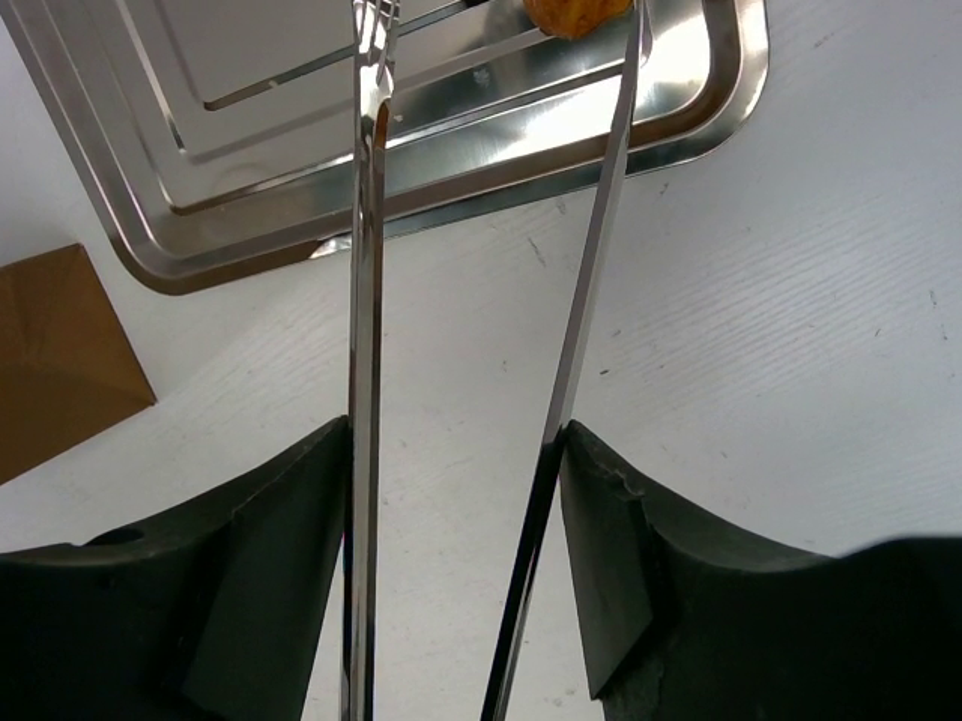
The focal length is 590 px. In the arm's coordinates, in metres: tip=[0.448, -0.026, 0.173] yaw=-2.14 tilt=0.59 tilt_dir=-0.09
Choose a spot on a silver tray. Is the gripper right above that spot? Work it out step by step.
Silver tray: pixel (202, 113)
Where the gripper would land: (564, 292)
Gap right in the picture ≈ -0.192 m
Gap up in the picture ≈ 0.084 m
Picture right, in the arm's axes = (cos(yaw), sin(yaw)) = (cos(-2.14), sin(-2.14)) = (-0.539, -0.842)
Picture up, in the arm's axes = (-sin(yaw), cos(yaw)) = (0.842, -0.539)
Move = gap right × picture right + gap up × picture up = -0.192 × (-0.539, -0.842) + 0.084 × (0.842, -0.539) = (0.174, 0.116) m
Goal = tip + move = (0.448, -0.026) + (0.174, 0.116) = (0.622, 0.090) m
Length of the move = √(0.174² + 0.116²) = 0.209 m
Lined up (within 0.02 m)? 0.209 ≥ 0.02, so no
